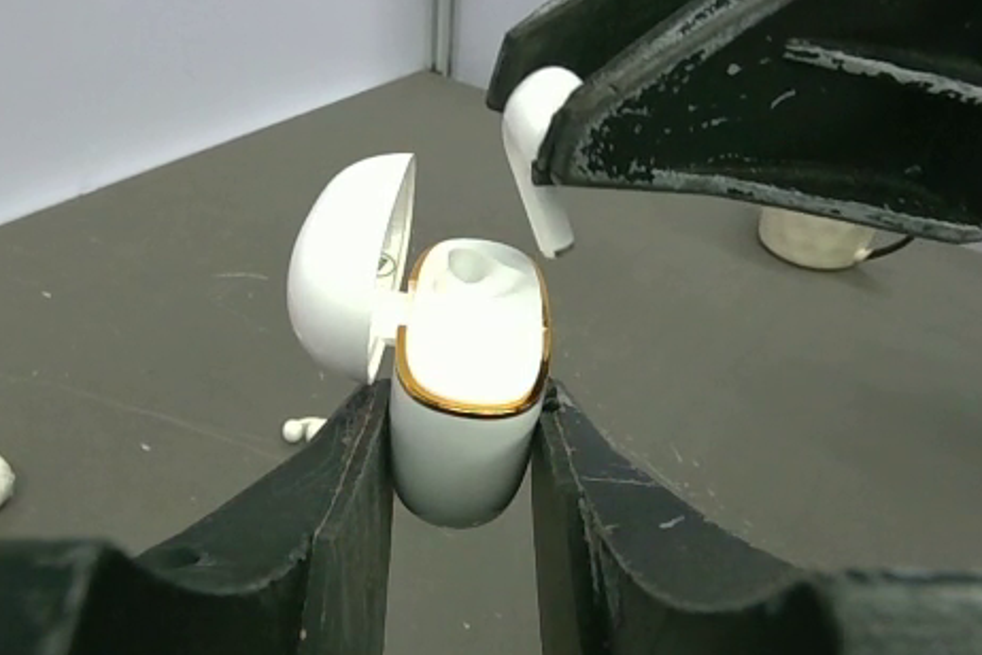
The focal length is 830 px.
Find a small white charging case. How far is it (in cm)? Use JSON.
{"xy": [468, 326], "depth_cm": 12.6}
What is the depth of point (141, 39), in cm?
73.5
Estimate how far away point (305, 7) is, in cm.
86.7
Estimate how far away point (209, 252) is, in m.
0.646
